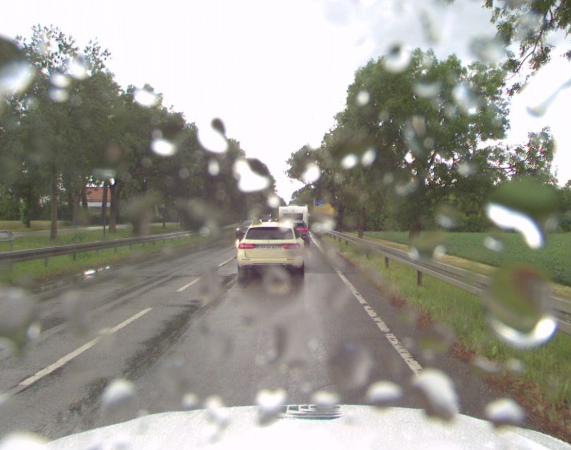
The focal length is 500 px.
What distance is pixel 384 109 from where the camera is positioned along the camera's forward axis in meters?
19.5

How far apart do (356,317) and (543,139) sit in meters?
17.7

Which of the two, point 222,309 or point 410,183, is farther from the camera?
point 410,183

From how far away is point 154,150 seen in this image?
41662 mm

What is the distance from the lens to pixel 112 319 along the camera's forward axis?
7.73m

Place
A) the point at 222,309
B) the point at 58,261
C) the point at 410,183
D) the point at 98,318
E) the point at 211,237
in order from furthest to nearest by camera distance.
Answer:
1. the point at 211,237
2. the point at 410,183
3. the point at 58,261
4. the point at 222,309
5. the point at 98,318

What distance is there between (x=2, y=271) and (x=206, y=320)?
9853mm

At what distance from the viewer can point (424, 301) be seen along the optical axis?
812cm

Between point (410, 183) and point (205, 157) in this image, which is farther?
point (205, 157)

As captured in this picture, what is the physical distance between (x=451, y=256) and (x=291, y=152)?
32300 mm

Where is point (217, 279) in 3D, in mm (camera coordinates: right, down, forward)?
(-1772, 1406, 13028)

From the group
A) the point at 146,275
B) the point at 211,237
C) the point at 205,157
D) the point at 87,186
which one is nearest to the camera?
the point at 146,275

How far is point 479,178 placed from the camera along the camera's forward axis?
18948mm

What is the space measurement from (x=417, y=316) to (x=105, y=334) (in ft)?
14.5

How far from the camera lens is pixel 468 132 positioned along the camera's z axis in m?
19.2

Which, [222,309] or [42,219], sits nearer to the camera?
[222,309]

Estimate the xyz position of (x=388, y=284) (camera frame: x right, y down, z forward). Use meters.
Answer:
(2.22, 1.29, 10.82)

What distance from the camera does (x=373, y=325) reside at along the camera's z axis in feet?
23.1

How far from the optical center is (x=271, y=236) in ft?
42.6

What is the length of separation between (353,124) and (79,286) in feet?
45.3

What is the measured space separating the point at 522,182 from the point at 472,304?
47.1ft

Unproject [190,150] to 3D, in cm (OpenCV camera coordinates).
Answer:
(-985, -760, 5130)

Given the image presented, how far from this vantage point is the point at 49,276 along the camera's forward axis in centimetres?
1372
